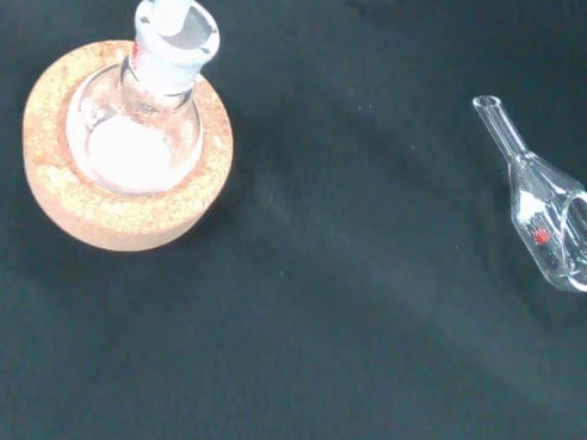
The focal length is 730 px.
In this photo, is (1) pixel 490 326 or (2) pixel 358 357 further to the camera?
(1) pixel 490 326

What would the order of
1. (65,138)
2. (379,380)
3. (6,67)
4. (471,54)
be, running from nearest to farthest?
(65,138) < (6,67) < (379,380) < (471,54)

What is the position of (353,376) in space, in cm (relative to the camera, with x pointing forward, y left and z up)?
(31.4, -2.6, -6.8)

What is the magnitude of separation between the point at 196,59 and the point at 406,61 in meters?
0.176

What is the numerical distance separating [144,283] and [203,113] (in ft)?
0.237

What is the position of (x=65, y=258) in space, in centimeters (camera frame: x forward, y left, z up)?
(28.5, 9.0, -1.5)

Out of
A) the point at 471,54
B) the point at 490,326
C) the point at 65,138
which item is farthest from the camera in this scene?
the point at 471,54

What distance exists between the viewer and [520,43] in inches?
15.51

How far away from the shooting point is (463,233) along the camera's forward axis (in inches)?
13.84

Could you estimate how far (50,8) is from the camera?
30.9cm

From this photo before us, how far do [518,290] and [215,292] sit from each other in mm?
149

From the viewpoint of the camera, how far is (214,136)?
28.9cm

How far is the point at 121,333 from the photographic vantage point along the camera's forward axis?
0.285 m

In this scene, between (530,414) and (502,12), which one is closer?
(530,414)

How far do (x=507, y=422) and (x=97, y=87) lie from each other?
230 mm

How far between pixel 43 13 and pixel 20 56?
22mm

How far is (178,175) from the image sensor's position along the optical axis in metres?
0.278

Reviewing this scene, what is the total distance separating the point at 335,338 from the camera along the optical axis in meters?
0.316

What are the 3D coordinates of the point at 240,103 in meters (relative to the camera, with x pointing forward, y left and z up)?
(0.329, 0.024, 0.053)

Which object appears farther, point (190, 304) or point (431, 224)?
point (431, 224)

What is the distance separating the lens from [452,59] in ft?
1.234

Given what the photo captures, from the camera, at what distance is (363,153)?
13.55 inches

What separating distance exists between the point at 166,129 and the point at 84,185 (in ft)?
0.122
